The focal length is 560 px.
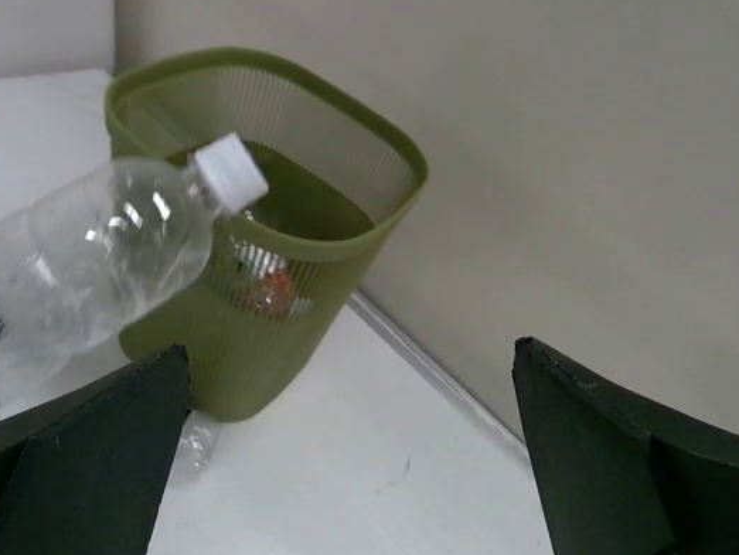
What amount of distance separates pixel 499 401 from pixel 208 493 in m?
0.39

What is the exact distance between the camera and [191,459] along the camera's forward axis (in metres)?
0.54

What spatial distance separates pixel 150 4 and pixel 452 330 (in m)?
0.73

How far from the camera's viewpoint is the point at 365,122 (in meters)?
0.57

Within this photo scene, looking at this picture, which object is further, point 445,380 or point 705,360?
point 445,380

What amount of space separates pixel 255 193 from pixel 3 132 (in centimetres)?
69.9

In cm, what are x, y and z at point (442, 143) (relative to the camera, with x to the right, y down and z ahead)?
(8.6, -15.8, 66.3)

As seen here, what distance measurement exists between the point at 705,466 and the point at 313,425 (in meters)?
0.60

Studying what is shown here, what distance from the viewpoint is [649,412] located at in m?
0.09

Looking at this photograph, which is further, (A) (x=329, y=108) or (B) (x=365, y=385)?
(B) (x=365, y=385)

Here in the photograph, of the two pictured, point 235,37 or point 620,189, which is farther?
point 235,37

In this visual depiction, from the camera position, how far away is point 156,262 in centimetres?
25.3

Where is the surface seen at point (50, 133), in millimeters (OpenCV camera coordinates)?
(-462, -208, 806)

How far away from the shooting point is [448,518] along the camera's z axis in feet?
2.03

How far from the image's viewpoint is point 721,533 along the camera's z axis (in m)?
0.06

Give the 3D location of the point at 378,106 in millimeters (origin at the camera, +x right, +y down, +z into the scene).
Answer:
(12, -214, 703)

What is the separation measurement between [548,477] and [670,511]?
0.05 metres

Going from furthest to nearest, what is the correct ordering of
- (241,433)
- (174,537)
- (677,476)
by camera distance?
(241,433) > (174,537) > (677,476)

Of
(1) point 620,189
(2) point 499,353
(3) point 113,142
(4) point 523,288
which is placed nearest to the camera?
(3) point 113,142

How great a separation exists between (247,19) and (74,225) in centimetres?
65.4

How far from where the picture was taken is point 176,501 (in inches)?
20.79

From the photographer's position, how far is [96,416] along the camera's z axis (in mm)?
99

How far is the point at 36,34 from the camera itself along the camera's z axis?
87.2cm
